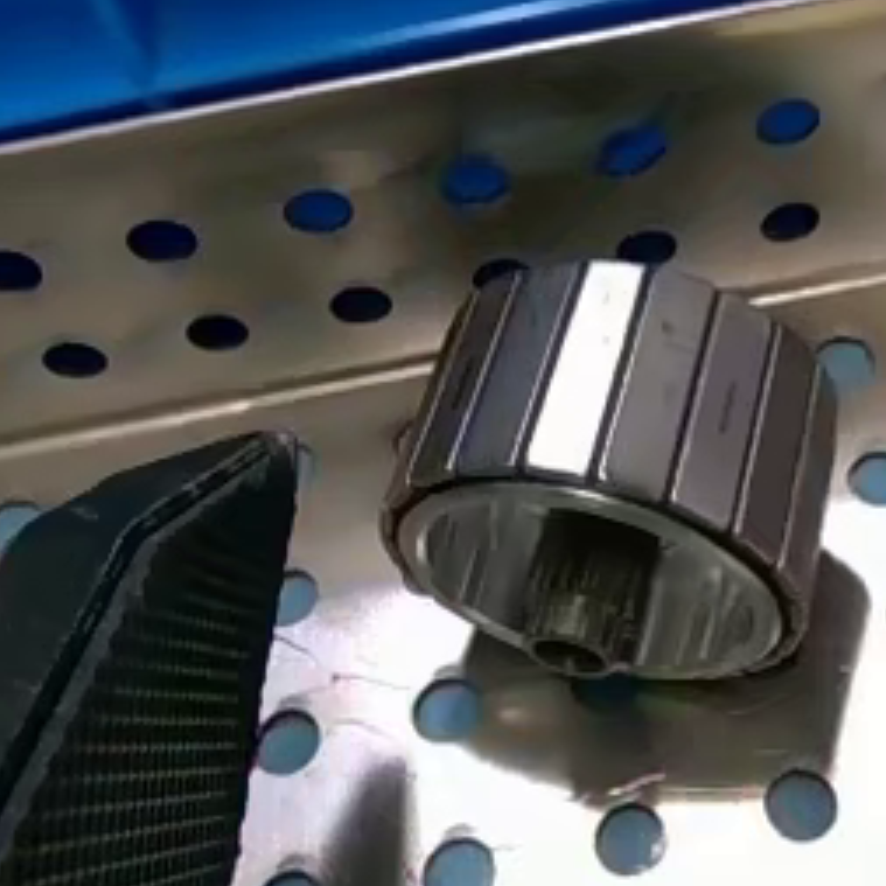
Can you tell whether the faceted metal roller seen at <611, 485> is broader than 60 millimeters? Nope
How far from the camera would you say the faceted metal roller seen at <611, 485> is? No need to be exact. About 96 millimeters
